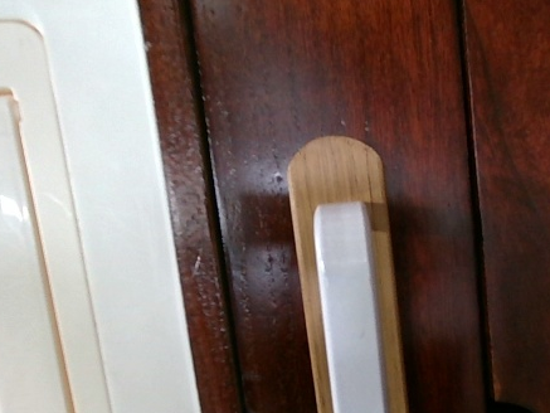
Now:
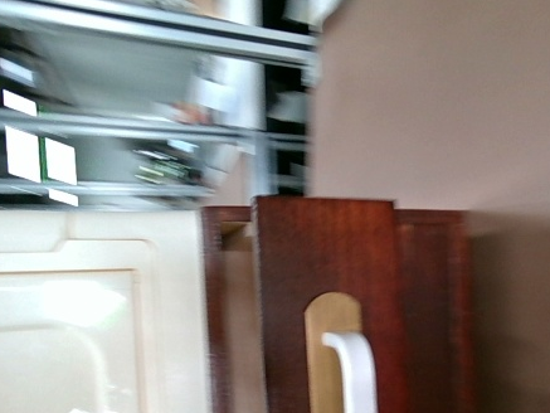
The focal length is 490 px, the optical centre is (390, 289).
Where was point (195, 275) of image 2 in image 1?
[137, 98]
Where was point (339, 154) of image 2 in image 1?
out of view
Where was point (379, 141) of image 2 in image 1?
out of view
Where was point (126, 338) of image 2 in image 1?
[16, 237]
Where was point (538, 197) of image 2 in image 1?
out of view
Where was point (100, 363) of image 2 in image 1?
out of view
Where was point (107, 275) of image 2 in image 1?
out of view
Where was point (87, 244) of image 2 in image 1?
out of view
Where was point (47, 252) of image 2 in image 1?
out of view
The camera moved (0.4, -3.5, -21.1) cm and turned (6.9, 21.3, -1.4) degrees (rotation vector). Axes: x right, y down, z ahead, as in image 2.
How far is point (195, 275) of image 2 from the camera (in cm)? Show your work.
In image 1: (137, 98)
Lens distortion: small
With the camera's turn undone = (137, 98) rotated by (-6.9, -21.3, 1.4) degrees = (-136, 103)
Parallax in x = -136 - 195 = -331 px
Pixels from centre = -136 - 390 = -526 px
Depth = (focal length * move right - pixels from centre * move ahead) / parallax = (490 * 0.4 - (-526) * (-21.1)) / (-331) = (196 - 11098.6) / (-331) = -10902.6 / (-331) = 32.9 cm
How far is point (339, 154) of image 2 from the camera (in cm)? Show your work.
In image 1: out of view, so can't triangulate
Estimated depth ≈ 64.9 cm
